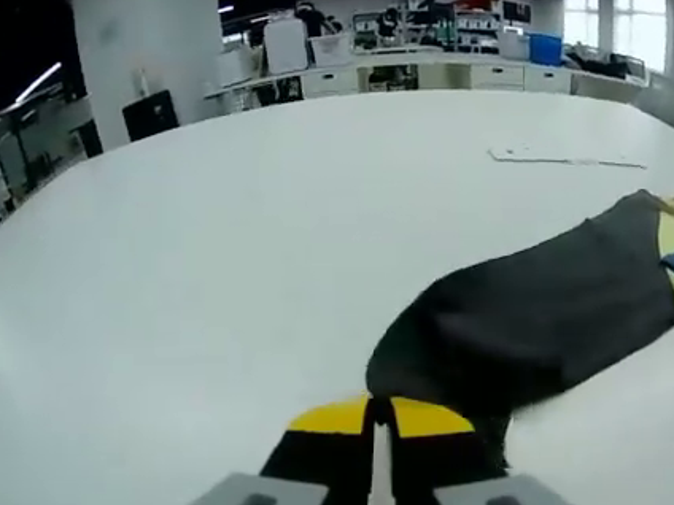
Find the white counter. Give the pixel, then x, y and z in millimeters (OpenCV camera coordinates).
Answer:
(202, 250), at (-147, -3, 346)

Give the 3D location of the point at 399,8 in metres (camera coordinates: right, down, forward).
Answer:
(1.049, -4.693, 5.116)

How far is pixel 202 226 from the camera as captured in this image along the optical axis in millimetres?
391

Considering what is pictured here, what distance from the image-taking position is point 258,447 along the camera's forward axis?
165 millimetres

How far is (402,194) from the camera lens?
0.374 m

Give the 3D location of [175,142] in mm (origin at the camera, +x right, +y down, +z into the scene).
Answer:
(-474, -316, 856)

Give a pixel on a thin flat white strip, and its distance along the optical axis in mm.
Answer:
(565, 159), 407 mm

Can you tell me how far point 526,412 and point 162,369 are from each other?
0.817 feet

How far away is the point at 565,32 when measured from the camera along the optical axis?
14.934 ft

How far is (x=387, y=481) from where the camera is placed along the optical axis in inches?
5.43

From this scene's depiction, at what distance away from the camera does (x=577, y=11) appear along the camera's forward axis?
3941 millimetres

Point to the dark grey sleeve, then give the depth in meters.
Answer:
(536,321), 0.193 meters

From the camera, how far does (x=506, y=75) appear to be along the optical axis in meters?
1.871

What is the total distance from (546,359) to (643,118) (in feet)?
3.422

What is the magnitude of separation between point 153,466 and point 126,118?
2563 mm

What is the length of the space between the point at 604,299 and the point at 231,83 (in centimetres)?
253.2

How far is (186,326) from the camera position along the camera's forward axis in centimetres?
25.4

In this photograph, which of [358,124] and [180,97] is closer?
[358,124]

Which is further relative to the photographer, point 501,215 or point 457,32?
point 457,32

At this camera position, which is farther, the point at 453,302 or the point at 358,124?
the point at 358,124
